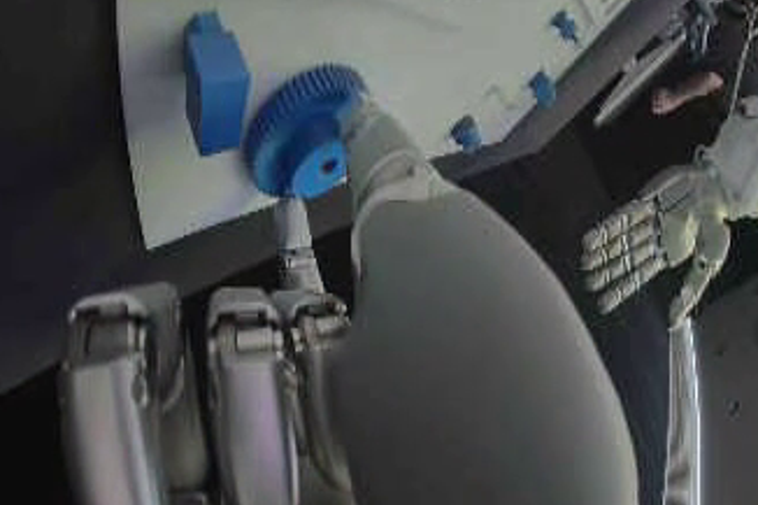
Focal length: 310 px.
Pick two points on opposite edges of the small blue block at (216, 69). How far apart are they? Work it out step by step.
Actual size: about 3.0 cm
Edge pixels: (212, 12), (222, 151)
Size in the image = sqrt((222 - 212)^2 + (151 - 12)^2) = 139 px
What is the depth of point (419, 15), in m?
0.108
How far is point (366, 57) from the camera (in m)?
0.114
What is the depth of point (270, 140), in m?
0.111
